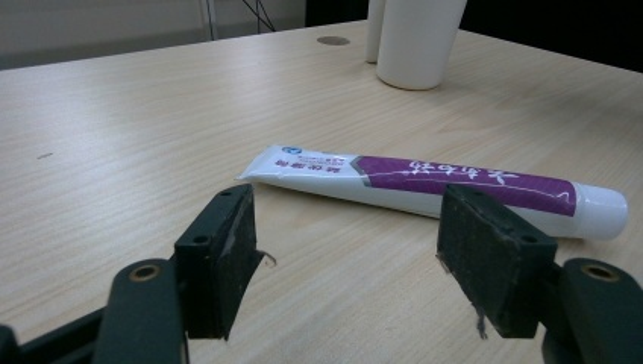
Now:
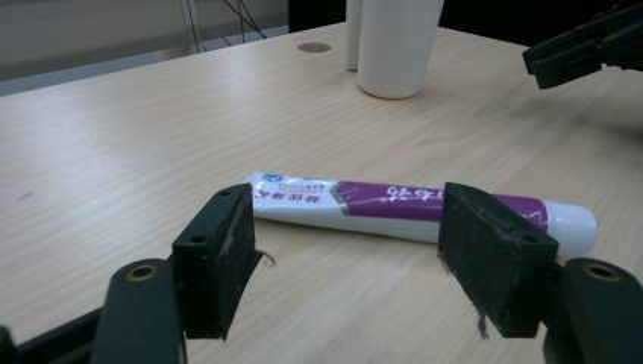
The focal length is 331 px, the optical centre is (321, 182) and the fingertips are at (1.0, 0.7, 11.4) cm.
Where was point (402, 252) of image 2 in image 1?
[422, 228]
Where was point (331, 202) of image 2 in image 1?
[352, 173]
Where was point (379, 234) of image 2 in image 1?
[400, 209]
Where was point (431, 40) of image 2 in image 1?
[451, 40]
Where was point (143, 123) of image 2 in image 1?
[162, 98]
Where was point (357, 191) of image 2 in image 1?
[379, 165]
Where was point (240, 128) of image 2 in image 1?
[258, 107]
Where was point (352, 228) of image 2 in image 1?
[372, 201]
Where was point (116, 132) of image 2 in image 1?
[135, 104]
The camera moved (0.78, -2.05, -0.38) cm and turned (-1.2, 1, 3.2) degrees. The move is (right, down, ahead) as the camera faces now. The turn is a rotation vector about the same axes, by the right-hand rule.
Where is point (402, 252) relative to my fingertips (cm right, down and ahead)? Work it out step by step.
Match in image 1: (422, 228)
Lens distortion: small
With the camera's turn undone = (422, 228) rotated by (1.2, -1, -3.2) degrees = (418, 215)
Parallax in y = 215 - 252 = -37 px
Pixels from centre = 215 - 182 = 33 px
Depth = (focal length · move down - pixels from centre · move ahead) / parallax = (331 · (-2.05) - 33 · (-0.38)) / (-37) = (-678.55 - (-12.54)) / (-37) = -666.01 / (-37) = 18.0 cm
Right of the camera = (x - centre x) · depth / focal length = (402 - 321) · 18.0 / 331 = 4.4 cm
Down from the camera = (y - centre y) · depth / focal length = (252 - 182) · 18.0 / 331 = 3.8 cm
Offset = (right, down, depth) - fingertips = (4.4, 3.8, 18.0) - (1.0, 0.7, 11.4) = (3.4, 3.1, 6.6) cm
Is that point where the fingertips would close? no
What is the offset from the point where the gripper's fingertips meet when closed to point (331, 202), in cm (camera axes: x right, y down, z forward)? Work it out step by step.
Match in image 1: (352, 173)
Lens distortion: small
With the camera's turn undone = (352, 173) rotated by (1.2, -1, -3.2) degrees = (345, 165)
Parallax in y = 165 - 202 = -37 px
Pixels from centre = 165 - 182 = -17 px
Depth = (focal length · move down - pixels from centre · move ahead) / parallax = (331 · (-2.05) - (-17) · (-0.38)) / (-37) = (-678.55 - 6.46) / (-37) = -685.01 / (-37) = 18.5 cm
Right of the camera = (x - centre x) · depth / focal length = (331 - 321) · 18.5 / 331 = 0.6 cm
Down from the camera = (y - centre y) · depth / focal length = (202 - 182) · 18.5 / 331 = 1.1 cm
Offset = (right, down, depth) - fingertips = (0.6, 1.1, 18.5) - (1.0, 0.7, 11.4) = (-0.4, 0.4, 7.1) cm
Is that point where the fingertips would close? no
